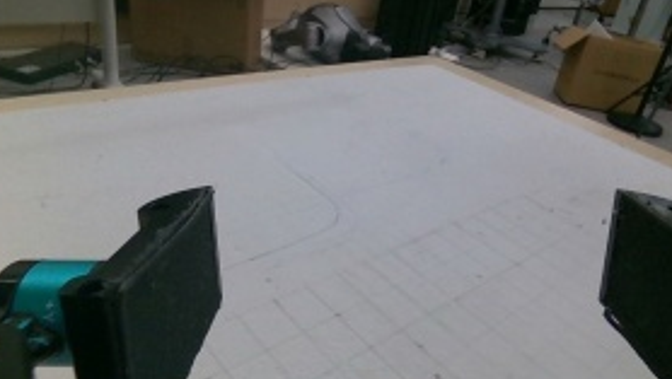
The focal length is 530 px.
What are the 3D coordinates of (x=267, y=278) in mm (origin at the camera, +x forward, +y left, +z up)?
(263, 34, -45)

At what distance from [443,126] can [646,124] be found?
2.510m

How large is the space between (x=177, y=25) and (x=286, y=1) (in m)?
0.785

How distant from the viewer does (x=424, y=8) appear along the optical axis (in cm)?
144.4

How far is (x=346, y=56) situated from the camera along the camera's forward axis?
258.4 cm

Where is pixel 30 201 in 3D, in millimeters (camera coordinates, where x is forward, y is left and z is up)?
(293, 167, -7)

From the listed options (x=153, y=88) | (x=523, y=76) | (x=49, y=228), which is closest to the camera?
(x=49, y=228)

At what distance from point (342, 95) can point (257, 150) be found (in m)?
0.155

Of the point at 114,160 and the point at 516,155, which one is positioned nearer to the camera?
the point at 114,160

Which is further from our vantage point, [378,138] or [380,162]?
[378,138]

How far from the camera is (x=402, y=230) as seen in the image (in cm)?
31.7

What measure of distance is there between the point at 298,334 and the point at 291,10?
288.8 cm

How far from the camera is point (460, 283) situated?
0.915 feet

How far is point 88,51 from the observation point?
7.281ft

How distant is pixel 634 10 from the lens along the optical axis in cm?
340.8

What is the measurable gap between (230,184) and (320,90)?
0.204 m

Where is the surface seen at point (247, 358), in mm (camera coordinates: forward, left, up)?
(218, 36, -70)

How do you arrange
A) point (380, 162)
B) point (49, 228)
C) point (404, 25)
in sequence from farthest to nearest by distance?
point (404, 25) > point (380, 162) > point (49, 228)

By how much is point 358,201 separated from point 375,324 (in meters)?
0.111

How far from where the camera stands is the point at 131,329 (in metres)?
0.067

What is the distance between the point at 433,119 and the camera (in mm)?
491

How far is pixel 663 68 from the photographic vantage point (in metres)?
2.472

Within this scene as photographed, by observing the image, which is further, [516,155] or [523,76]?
[523,76]
